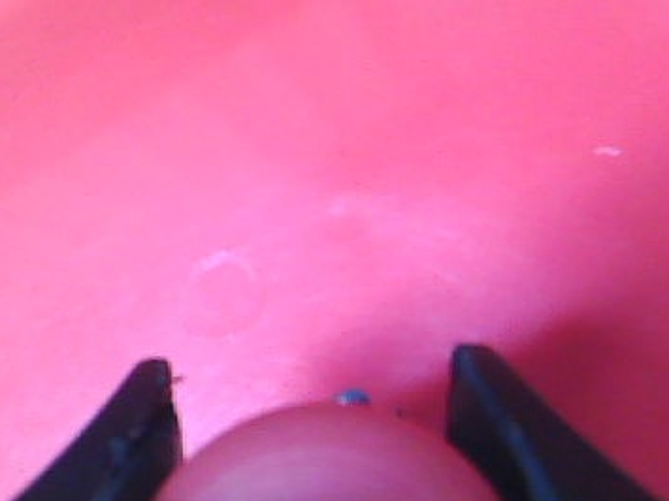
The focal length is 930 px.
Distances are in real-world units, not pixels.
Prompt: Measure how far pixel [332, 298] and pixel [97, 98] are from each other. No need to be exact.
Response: 6 cm.

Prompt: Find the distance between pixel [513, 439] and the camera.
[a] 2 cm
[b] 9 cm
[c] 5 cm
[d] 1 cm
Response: b

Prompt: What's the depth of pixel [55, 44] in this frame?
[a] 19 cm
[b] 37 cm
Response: a

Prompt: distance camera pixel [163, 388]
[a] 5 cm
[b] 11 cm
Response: b

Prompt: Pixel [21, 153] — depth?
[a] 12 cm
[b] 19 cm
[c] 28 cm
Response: b

